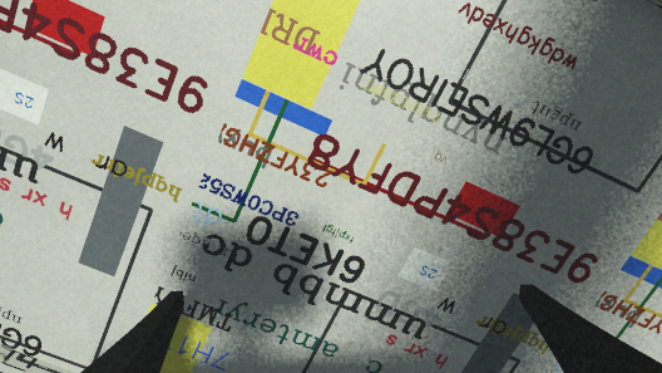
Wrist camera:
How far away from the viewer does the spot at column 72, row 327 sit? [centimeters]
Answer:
Depth: 16.2 centimeters.
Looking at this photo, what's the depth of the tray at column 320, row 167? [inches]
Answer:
It's about 5.8 inches away.
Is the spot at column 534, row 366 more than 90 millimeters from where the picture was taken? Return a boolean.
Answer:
true
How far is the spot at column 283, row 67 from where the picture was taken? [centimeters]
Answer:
It's 13.6 centimeters away.
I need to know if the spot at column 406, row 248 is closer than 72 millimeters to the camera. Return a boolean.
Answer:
false
